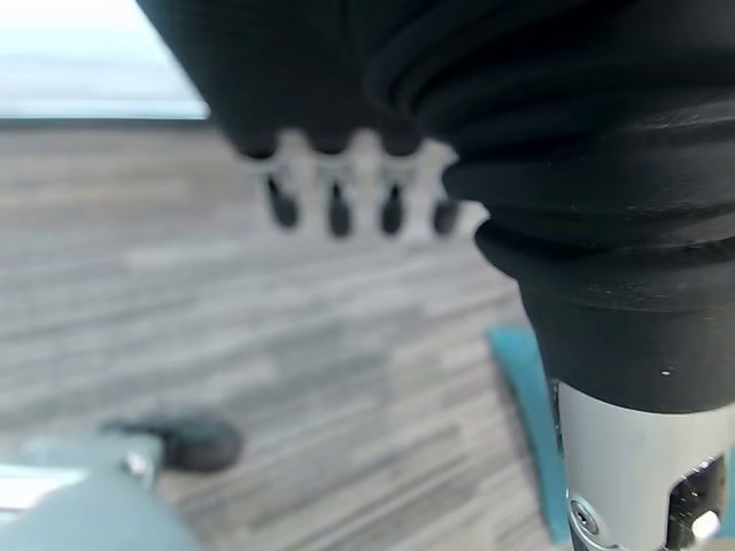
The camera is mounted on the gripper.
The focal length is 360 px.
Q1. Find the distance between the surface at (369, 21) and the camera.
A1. 2.9 inches

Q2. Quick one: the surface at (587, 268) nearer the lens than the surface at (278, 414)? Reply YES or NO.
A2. YES

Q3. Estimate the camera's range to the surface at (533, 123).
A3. 2.7 inches

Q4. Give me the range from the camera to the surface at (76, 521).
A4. 5.8 inches

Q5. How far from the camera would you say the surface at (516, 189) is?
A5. 3.0 inches

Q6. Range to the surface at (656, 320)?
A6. 3.2 inches

